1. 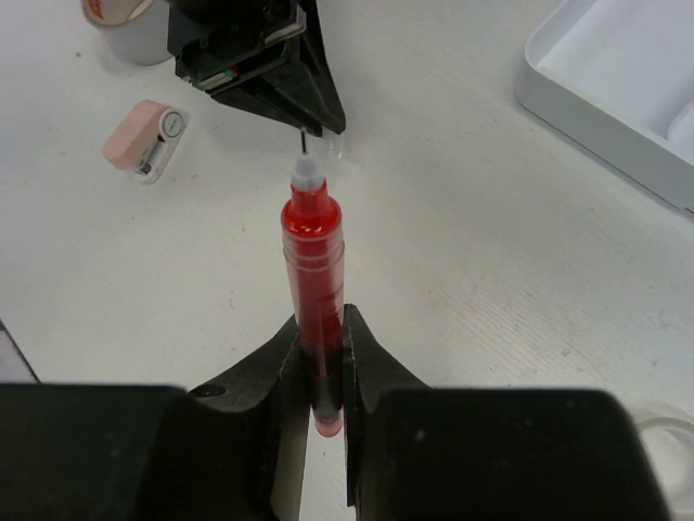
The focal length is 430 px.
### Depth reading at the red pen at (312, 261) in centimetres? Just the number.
7.1

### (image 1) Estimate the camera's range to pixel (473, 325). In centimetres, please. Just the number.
27.0

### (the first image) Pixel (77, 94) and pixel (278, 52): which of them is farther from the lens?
pixel (77, 94)

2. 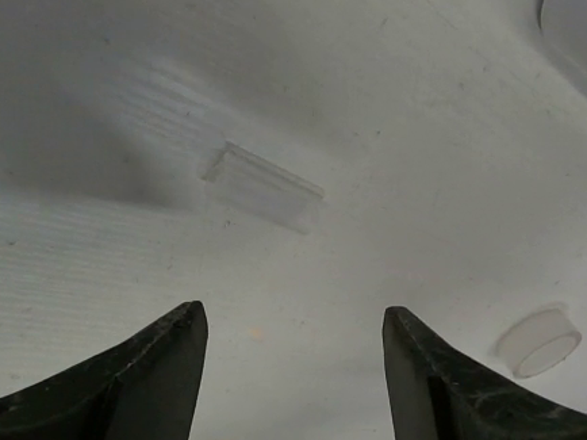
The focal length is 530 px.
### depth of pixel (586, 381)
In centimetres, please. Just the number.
47.3

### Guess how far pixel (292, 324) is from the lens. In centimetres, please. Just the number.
23.8

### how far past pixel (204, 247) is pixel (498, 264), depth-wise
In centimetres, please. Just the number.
8.0

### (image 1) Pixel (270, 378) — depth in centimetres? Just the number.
8.3

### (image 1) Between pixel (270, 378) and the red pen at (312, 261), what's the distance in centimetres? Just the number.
2.7

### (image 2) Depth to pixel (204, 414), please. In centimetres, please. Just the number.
26.7

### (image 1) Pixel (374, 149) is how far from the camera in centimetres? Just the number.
31.3

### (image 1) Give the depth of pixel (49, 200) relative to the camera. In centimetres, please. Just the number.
37.5

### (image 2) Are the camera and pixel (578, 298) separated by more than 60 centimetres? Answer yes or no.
No

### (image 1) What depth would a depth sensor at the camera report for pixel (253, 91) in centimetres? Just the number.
23.3

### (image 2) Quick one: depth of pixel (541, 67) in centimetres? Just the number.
18.2

